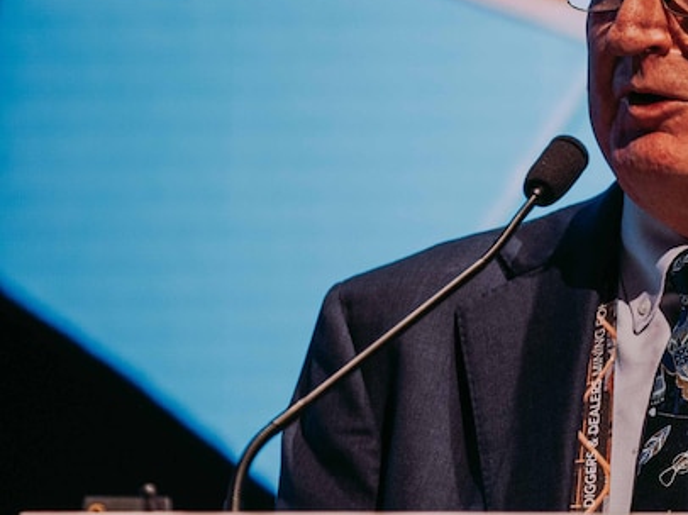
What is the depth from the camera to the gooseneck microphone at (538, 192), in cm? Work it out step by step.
Edge pixels: (226, 501), (583, 144)
Actual size across the view ≈ 25.4 cm
Size in the image = √((583 - 226)² + (501 - 144)²) = 505 px
Focal length ≈ 7480 px
Depth = focal length · actual size / size in the image = 7480 · 25.4 / 505 = 376.2 cm
